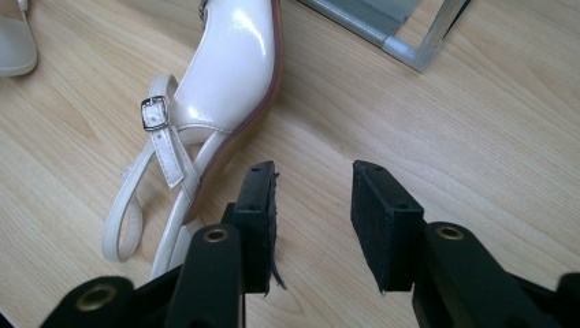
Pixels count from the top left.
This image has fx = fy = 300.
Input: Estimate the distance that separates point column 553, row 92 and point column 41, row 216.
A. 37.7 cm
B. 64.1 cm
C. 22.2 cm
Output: A
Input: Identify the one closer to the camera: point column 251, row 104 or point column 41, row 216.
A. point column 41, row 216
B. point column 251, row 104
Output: B
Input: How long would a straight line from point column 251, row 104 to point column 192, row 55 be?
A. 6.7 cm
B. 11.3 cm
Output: B
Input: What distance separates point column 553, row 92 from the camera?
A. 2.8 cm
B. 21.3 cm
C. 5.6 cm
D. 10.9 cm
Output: B
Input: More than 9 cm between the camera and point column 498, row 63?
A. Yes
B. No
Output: A
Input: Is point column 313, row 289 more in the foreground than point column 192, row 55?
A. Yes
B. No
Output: A
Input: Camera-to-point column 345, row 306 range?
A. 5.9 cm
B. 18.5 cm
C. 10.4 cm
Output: B
